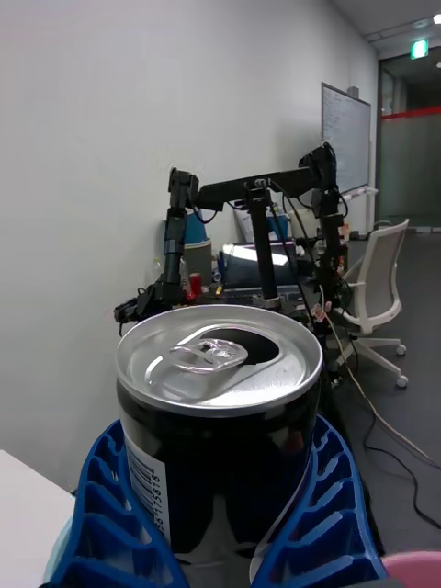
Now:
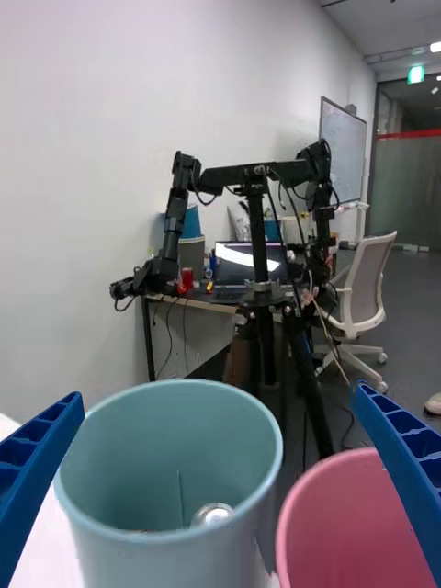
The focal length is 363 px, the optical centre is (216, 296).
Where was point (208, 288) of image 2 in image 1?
[217, 293]
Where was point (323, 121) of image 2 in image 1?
[325, 109]
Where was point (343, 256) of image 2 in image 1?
[354, 248]
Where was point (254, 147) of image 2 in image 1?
[255, 142]
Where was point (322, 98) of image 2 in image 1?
[323, 84]
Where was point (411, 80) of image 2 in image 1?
[414, 55]
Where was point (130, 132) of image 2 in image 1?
[128, 140]
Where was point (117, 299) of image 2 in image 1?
[121, 323]
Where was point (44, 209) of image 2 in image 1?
[45, 227]
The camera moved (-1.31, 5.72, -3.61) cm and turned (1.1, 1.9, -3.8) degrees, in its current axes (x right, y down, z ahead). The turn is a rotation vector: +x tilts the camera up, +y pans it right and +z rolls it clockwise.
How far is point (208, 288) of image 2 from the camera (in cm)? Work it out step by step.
In image 1: (217, 293)
Lens distortion: small
Corrected for the turn = (217, 293) rotated by (-1.1, -1.9, 3.8) degrees = (205, 300)
Shift in y = 300 − 288 = 12 px
Pixels from centre = 300 − 296 = 4 px
Depth = (focal length × move down − pixels from centre × move ahead) ÷ shift = (363 × 5.72 − 4 × (-3.61)) ÷ 12 = (2076.36 − (-14.44)) ÷ 12 = 2090.8 ÷ 12 = 174.2 cm
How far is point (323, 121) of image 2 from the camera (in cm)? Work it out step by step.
In image 1: (325, 109)
Lens distortion: small
Corrected for the turn = (325, 109) rotated by (-1.1, -1.9, 3.8) degrees = (323, 127)
Shift in y = 127 − 121 = 6 px, too small to triangulate
Estimated depth ≈ 301.5 cm
